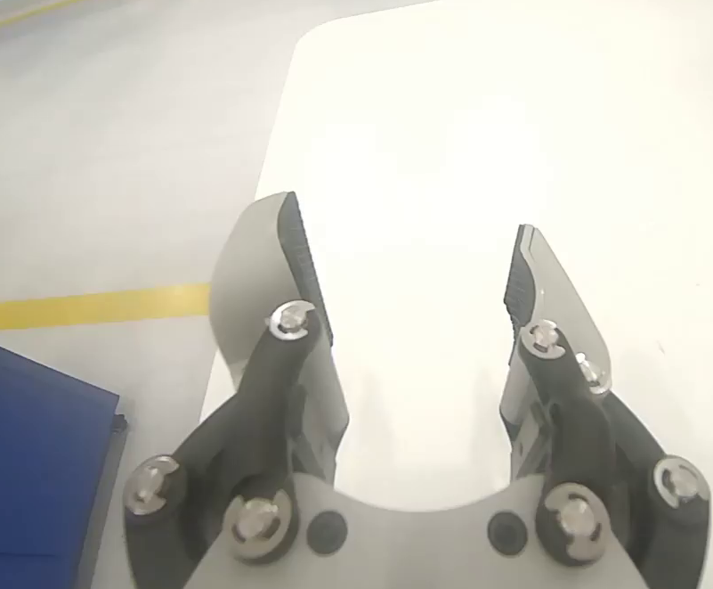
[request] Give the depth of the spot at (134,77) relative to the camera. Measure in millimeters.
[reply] The depth is 2256 millimeters.
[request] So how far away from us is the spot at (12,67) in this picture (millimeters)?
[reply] Somewhere near 2842 millimeters.
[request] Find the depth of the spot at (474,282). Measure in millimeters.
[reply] I'd say 280 millimeters.
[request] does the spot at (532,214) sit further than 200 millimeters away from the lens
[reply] Yes.
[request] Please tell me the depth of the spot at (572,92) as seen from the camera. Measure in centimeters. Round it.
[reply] I'd estimate 34 centimeters.
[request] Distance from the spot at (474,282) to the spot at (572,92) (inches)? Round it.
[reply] ~8 inches
